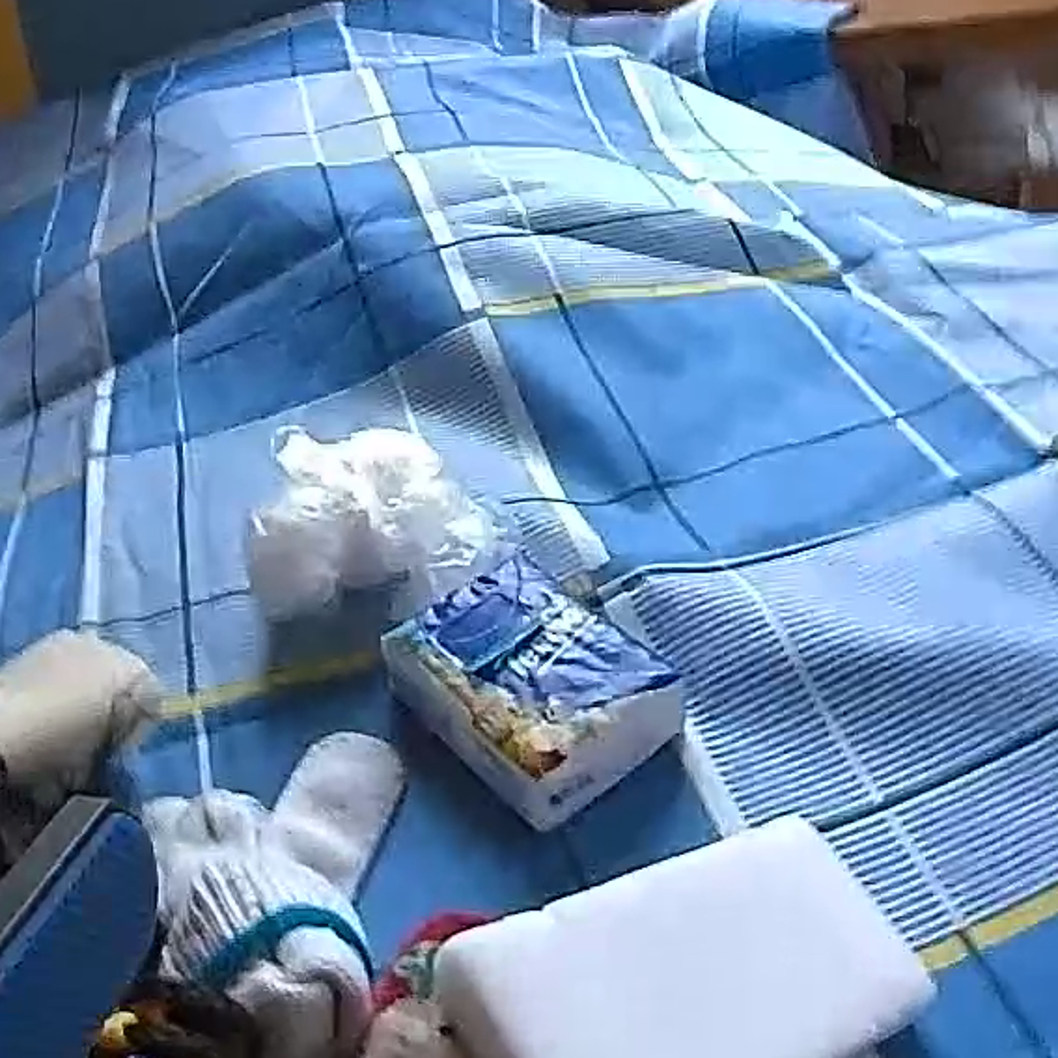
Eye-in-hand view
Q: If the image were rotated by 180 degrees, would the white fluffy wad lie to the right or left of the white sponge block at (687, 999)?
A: right
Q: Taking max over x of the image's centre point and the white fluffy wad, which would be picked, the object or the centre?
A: the centre
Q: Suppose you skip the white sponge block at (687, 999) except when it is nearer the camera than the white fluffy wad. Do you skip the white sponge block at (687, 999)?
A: no
